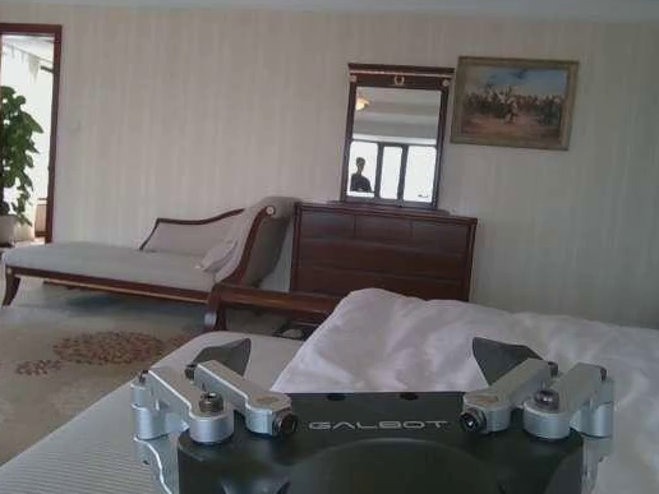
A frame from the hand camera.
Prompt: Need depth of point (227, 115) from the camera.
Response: 372.8 centimeters, roughly.

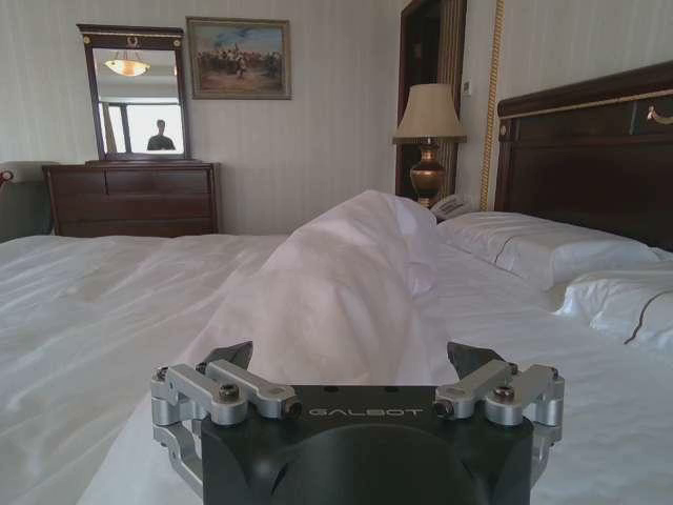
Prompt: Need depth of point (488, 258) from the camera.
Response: 138.3 centimeters, roughly.

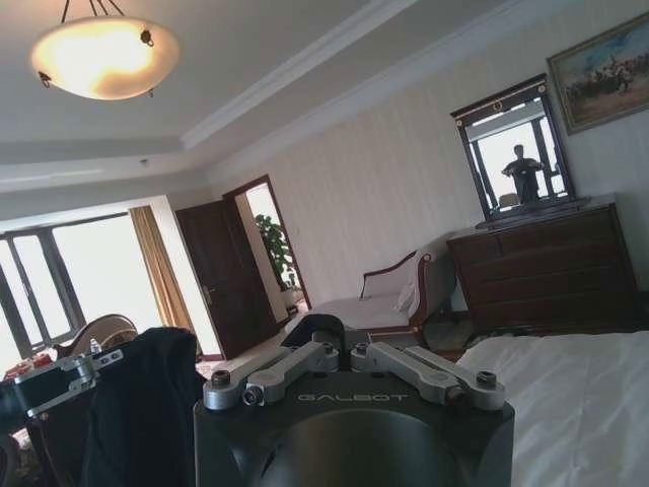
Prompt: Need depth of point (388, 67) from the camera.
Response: 356.0 centimeters, roughly.

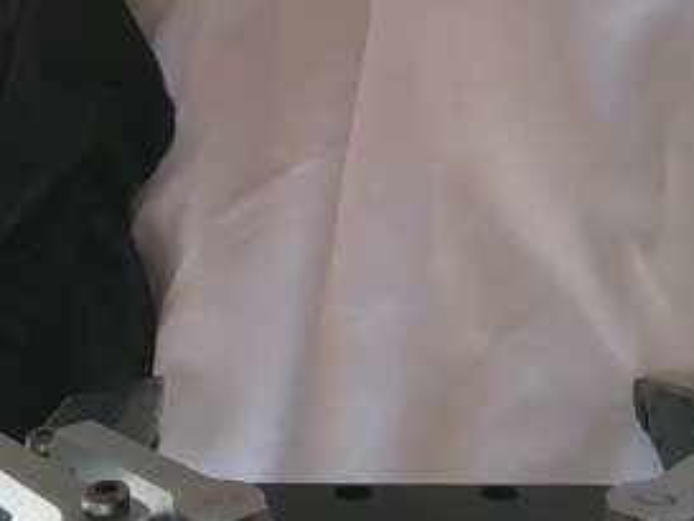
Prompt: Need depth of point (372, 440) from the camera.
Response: 26.1 centimeters, roughly.

